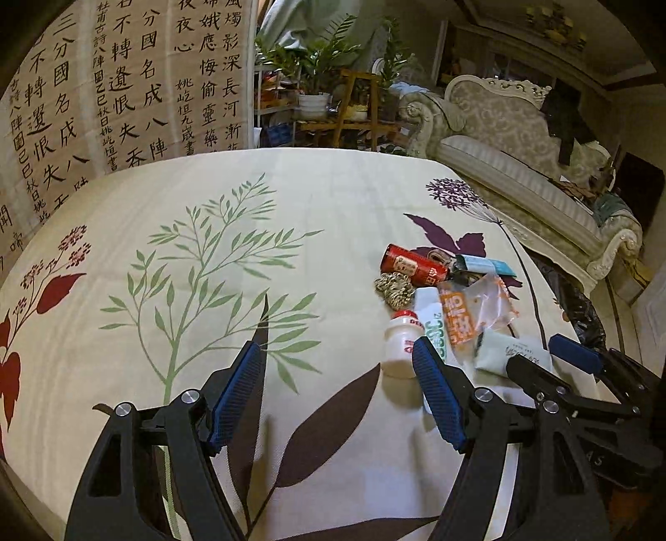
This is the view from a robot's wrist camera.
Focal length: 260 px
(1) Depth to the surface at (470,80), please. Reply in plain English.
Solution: The surface at (470,80) lies at roughly 143.5 cm from the camera.
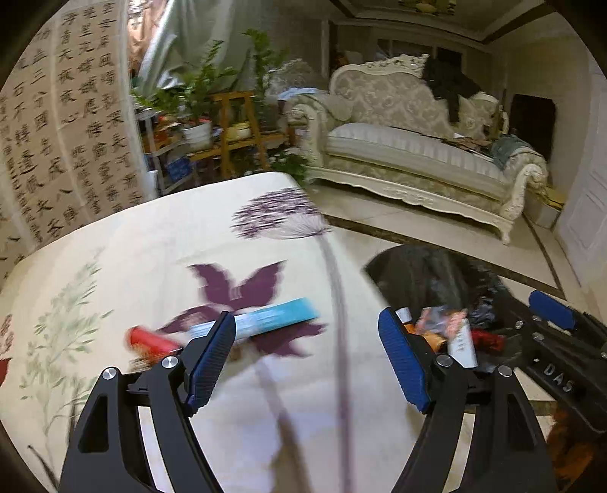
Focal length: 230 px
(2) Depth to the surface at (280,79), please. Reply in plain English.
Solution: The surface at (280,79) lies at roughly 239.5 cm from the camera.
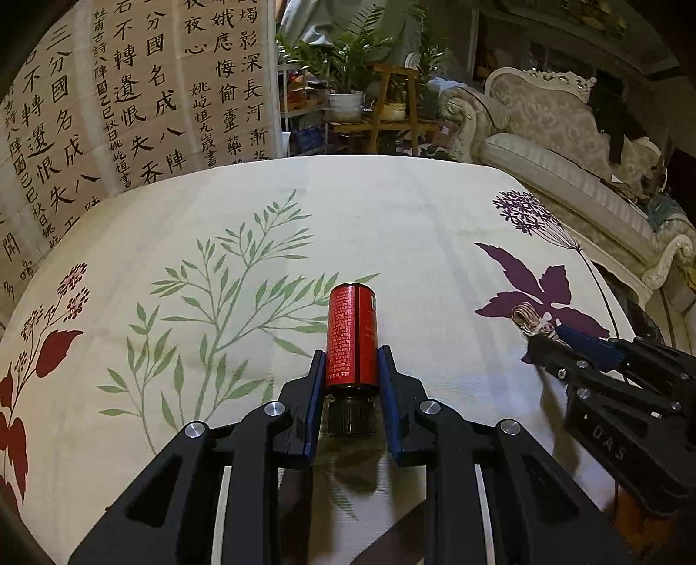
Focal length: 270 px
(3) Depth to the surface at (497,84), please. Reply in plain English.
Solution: The surface at (497,84) lies at roughly 136.1 cm from the camera.
